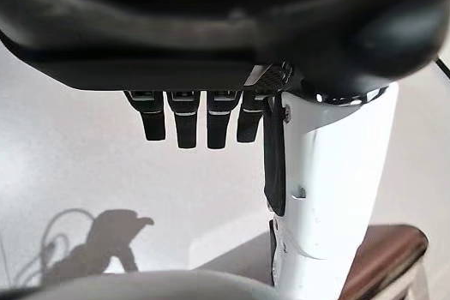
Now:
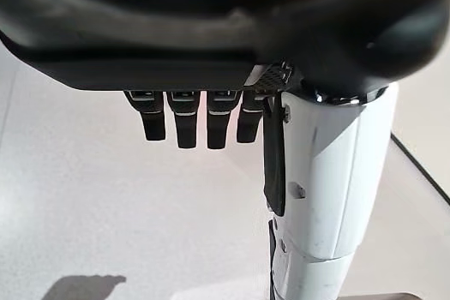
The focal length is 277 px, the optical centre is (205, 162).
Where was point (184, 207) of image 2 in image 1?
[185, 158]
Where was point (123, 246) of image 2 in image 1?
[136, 211]
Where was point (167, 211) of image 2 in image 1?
[169, 166]
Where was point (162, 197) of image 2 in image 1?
[160, 153]
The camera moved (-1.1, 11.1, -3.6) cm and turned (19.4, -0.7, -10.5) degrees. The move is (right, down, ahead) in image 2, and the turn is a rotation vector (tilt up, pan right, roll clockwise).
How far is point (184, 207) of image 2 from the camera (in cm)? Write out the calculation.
Match in image 1: (185, 158)
Lens distortion: small
With the camera's turn undone = (185, 158) rotated by (-19.4, 0.7, 10.5) degrees = (180, 251)
Disparity in y = 251 − 207 = 44 px
Pixels from centre = 251 − 162 = 89 px
Depth = (focal length × move down − pixels from centre × move ahead) ÷ disparity = (277 × 11.1 − 89 × (-3.6)) ÷ 44 = (3074.7 − (-320.4)) ÷ 44 = 3395.1 ÷ 44 = 77.2 cm
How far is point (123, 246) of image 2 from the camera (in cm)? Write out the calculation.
Match in image 1: (136, 211)
Lens distortion: small
With the camera's turn undone = (136, 211) rotated by (-19.4, 0.7, 10.5) degrees = (114, 302)
Disparity in y = 302 − 246 = 56 px
Pixels from centre = 302 − 162 = 140 px
Depth = (focal length × move down − pixels from centre × move ahead) ÷ disparity = (277 × 11.1 − 140 × (-3.6)) ÷ 56 = (3074.7 − (-504)) ÷ 56 = 3578.7 ÷ 56 = 63.9 cm
